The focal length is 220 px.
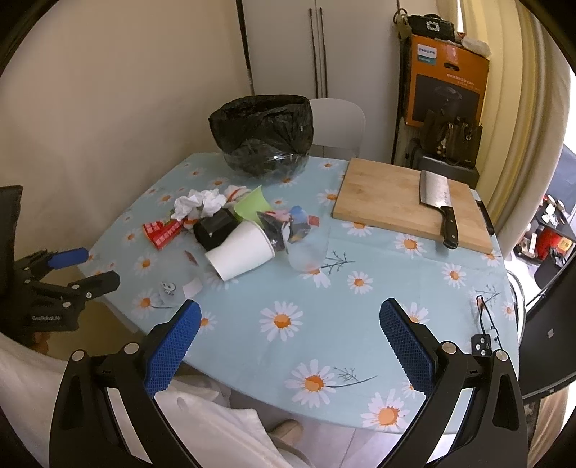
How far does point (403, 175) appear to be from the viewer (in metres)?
0.488

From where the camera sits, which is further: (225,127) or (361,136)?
(361,136)

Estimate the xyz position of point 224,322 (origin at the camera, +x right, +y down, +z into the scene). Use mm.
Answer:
(-90, 118, 294)

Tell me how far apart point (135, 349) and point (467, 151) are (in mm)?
1187

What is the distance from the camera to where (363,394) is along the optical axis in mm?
206

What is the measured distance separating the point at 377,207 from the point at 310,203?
141 mm

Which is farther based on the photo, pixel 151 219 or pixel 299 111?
pixel 151 219

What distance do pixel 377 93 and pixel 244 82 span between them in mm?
845

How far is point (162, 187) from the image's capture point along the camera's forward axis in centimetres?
60.2

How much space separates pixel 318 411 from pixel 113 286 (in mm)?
252

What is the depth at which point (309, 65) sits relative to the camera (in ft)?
3.548

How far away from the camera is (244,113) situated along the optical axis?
1.814 ft

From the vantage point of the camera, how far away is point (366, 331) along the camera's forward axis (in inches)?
10.44

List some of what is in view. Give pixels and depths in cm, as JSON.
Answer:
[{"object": "orange box", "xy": [448, 90], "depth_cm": 67.6}]

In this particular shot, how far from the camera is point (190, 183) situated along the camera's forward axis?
59.0 cm

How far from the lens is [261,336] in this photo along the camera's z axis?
0.906ft

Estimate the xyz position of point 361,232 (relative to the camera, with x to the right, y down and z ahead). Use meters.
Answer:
(0.137, -0.013, 0.390)

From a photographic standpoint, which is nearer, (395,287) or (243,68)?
(395,287)
